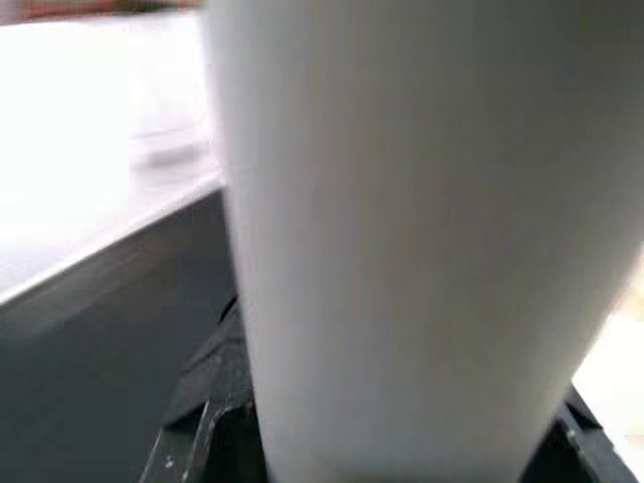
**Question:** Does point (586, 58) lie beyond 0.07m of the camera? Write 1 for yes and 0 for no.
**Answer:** 0

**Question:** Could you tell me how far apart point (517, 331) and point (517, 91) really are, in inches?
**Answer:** About 1.2in

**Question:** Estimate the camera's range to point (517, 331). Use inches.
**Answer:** About 2.0in

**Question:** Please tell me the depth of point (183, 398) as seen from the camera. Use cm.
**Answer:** About 6.4cm

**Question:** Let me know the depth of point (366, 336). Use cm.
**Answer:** About 5.4cm

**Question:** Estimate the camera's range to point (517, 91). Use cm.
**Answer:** About 3.9cm

